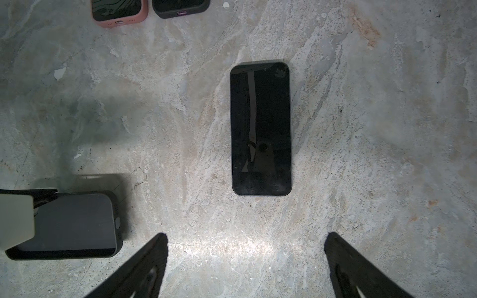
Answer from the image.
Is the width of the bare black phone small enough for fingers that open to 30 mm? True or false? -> false
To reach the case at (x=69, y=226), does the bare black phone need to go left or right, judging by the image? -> left
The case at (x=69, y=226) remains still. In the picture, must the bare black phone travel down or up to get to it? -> down
